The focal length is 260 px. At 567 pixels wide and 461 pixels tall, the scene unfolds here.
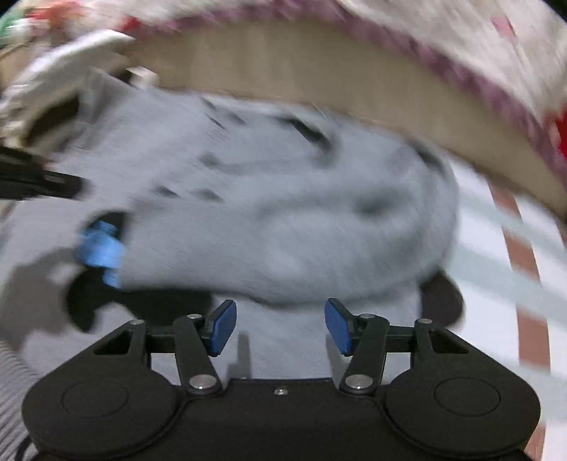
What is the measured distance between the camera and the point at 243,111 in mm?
408

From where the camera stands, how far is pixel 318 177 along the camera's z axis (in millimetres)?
321

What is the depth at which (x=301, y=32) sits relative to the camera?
0.370 m

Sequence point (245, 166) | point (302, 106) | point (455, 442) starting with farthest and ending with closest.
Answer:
1. point (302, 106)
2. point (245, 166)
3. point (455, 442)

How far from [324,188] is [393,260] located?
0.418ft

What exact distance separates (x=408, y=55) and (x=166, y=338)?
49.7cm

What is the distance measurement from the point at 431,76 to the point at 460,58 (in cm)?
6.8

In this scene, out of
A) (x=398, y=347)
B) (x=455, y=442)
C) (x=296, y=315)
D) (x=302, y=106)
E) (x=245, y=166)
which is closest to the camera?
(x=455, y=442)

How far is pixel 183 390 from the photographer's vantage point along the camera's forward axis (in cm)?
5.3

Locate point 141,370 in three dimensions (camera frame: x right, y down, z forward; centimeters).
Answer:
(-3.7, 3.2, 5.6)

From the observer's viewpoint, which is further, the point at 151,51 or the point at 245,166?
the point at 151,51

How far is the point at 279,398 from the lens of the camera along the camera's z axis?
5.3cm

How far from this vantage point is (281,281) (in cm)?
21.5

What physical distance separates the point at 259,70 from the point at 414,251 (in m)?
0.472

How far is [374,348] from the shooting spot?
7.2 centimetres

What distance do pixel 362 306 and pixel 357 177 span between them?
0.180 m

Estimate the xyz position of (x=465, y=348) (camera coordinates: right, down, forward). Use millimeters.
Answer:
(58, 32, 65)

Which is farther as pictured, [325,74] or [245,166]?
[325,74]

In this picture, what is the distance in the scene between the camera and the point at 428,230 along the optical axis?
23.0 cm

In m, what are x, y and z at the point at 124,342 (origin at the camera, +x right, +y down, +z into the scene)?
(-0.055, 0.033, 0.075)

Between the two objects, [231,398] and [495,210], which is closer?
[231,398]

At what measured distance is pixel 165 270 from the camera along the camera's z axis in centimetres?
20.6

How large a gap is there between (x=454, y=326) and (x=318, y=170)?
0.803 feet
